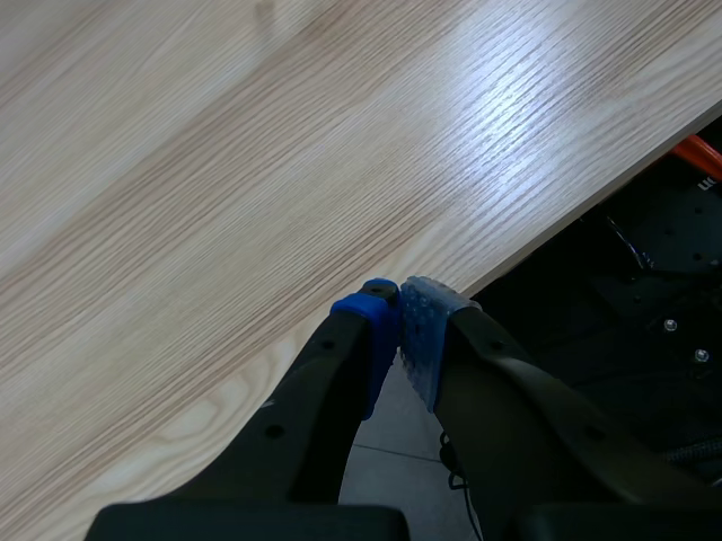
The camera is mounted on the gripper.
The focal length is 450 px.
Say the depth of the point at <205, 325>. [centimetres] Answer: 24.0 centimetres.
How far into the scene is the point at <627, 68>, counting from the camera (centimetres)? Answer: 20.7 centimetres.
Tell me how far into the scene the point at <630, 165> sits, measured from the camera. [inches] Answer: 7.7 inches.
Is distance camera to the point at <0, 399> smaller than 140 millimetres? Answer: Nope.
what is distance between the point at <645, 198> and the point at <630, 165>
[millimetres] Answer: 242 millimetres.
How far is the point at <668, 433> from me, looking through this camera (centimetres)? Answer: 34.0 centimetres.
